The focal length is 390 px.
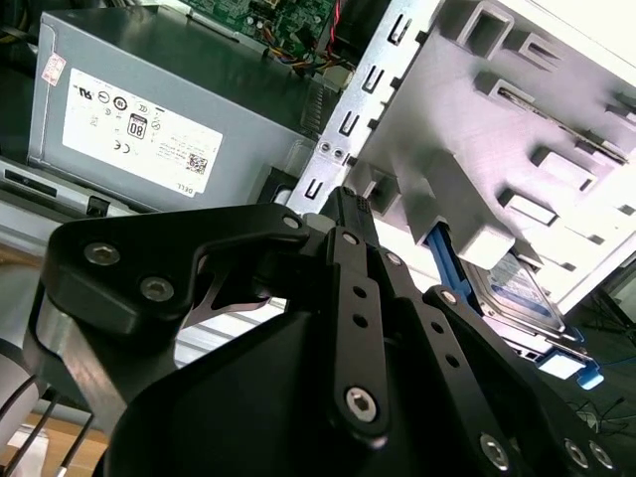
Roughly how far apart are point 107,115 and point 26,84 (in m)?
0.188

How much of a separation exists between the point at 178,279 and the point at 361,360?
0.039 m

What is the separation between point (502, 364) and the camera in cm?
9.8

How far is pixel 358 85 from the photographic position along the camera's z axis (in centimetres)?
17.2

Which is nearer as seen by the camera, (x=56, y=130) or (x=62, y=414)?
(x=56, y=130)

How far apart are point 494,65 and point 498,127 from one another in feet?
0.176

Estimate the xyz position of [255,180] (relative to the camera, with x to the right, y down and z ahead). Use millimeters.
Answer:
(-33, -30, 213)

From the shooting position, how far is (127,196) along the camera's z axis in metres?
0.221

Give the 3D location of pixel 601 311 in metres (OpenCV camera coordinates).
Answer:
(0.942, 0.249, 1.287)

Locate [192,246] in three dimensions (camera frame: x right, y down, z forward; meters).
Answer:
(-0.028, 0.002, 0.088)

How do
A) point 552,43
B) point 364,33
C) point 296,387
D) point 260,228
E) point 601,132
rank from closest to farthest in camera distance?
point 296,387, point 260,228, point 364,33, point 552,43, point 601,132

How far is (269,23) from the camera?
0.973 ft

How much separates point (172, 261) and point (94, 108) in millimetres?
158

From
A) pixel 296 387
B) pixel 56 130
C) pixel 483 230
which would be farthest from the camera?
pixel 483 230

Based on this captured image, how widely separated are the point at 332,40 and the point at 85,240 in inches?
5.67

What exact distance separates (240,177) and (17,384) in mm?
371

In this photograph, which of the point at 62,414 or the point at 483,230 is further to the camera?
the point at 62,414

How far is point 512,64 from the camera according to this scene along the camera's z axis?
0.316 metres

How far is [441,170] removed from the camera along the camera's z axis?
0.348 metres

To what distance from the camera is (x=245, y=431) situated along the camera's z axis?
0.059 meters

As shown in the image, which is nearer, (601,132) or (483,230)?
(483,230)

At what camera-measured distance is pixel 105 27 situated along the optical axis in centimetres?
19.6

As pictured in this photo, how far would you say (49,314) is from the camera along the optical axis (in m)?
0.076
